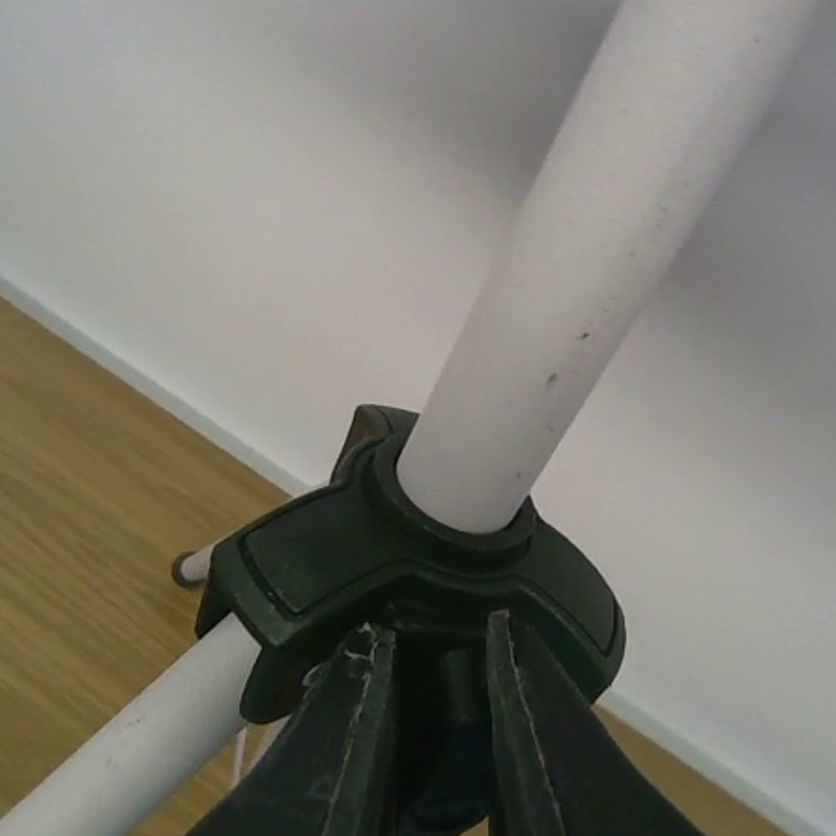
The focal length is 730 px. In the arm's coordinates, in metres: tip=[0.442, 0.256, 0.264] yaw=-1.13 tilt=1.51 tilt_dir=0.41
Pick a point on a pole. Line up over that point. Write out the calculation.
Pole: at (702, 42)
Going straight down, the gripper lands at: (440, 665)
Gap right in the image ≈ -0.004 m
Gap up in the image ≈ 0.016 m
Image right, in the arm's axes = (cos(yaw), sin(yaw)) = (cos(-1.13), sin(-1.13)) = (0.427, -0.904)
Image up, in the arm's axes = (-sin(yaw), cos(yaw)) = (0.904, 0.427)
Move = gap right · image right + gap up · image up = -0.004 · (0.427, -0.904) + 0.016 · (0.904, 0.427) = (0.013, 0.010) m
Goal = tip + move = (0.442, 0.256) + (0.013, 0.010) = (0.455, 0.266) m
Length of the move = √(0.013² + 0.010²) = 0.016 m
Lined up before moving (within 0.02 m)? 0.016 < 0.02, so yes
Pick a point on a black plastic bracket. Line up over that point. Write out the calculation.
Black plastic bracket: at (348, 556)
Going straight down, the gripper lands at: (440, 665)
Gap right in the image ≈ -0.016 m
Gap up in the image ≈ 0.006 m
Image right, in the arm's axes = (cos(yaw), sin(yaw)) = (cos(-1.13), sin(-1.13)) = (0.427, -0.904)
Image up, in the arm's axes = (-sin(yaw), cos(yaw)) = (0.904, 0.427)
Move = gap right · image right + gap up · image up = -0.016 · (0.427, -0.904) + 0.006 · (0.904, 0.427) = (-0.001, 0.017) m
Goal = tip + move = (0.442, 0.256) + (-0.001, 0.017) = (0.441, 0.273) m
Length of the move = √((-0.001)² + 0.017²) = 0.017 m
Lined up before moving (within 0.02 m)? 0.017 < 0.02, so yes
